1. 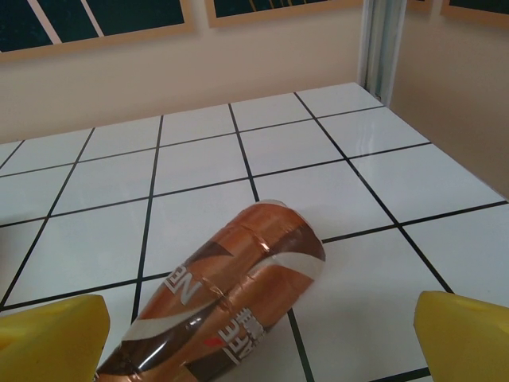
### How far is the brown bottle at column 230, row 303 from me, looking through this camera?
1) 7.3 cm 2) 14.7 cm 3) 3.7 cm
2

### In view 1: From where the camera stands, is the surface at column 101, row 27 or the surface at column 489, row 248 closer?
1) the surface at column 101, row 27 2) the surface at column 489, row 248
2

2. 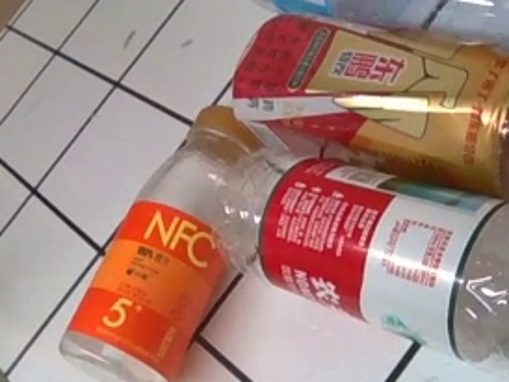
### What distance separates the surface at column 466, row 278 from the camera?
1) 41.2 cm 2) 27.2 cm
2

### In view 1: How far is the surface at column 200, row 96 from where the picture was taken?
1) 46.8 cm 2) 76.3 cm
1

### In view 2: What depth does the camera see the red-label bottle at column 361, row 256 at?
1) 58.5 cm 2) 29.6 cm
2

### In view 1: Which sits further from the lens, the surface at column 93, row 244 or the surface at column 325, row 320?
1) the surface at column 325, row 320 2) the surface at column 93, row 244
2

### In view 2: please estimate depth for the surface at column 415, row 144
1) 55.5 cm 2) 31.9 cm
2

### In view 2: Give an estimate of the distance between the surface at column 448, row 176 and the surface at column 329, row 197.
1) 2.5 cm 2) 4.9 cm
2

